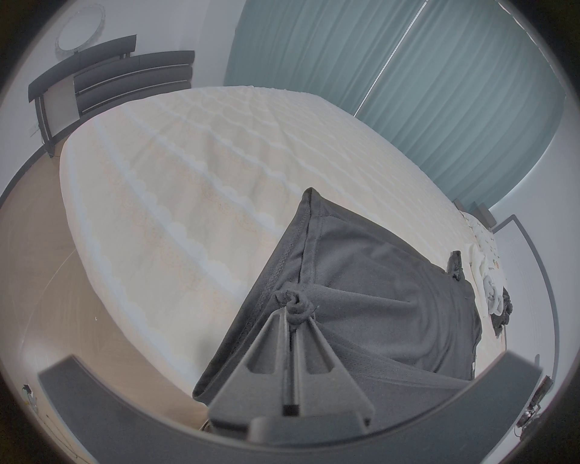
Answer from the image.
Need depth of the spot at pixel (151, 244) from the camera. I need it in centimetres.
11.6cm
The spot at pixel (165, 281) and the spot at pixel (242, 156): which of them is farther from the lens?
the spot at pixel (242, 156)
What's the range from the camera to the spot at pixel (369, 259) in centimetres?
19.6cm
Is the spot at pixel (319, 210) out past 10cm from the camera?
yes
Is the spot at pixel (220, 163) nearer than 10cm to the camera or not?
no
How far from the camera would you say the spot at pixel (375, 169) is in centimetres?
41.3cm
